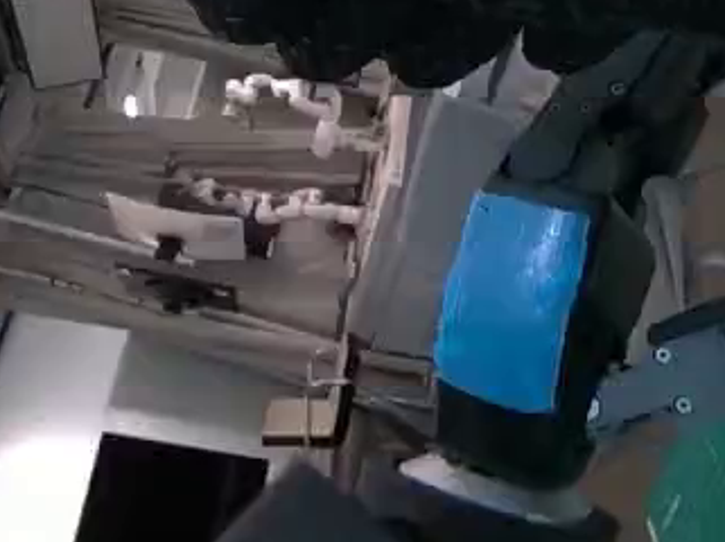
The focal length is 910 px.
[request] Does the surface at column 475, row 434 lie beyond 390 millimetres of the camera?
[reply] no
[request] Estimate the camera's range to the surface at column 570, row 373. Give it in millimetres. No need to be exact. Tell me briefly.
[reply] It's 201 millimetres away.
[request] Calculate the distance from the surface at column 610, row 357 to the surface at column 570, row 373. Give it in millimetres. No need to be exact. Tell me briefly.
[reply] Around 15 millimetres.
[request] Camera distance of the surface at column 574, row 317 in millimetres? No need to be exact. Tell me briefly.
[reply] Approximately 197 millimetres.
[request] need distance the surface at column 574, row 317 to the surface at column 563, row 303
Give it in millimetres. No need to be exact. Tell me briefly.
[reply] Approximately 4 millimetres.
[request] What distance is there between the surface at column 558, row 181 and the surface at column 475, row 434 in millimetres? No need to be exact. Tell me briefly.
[reply] Somewhere around 61 millimetres.
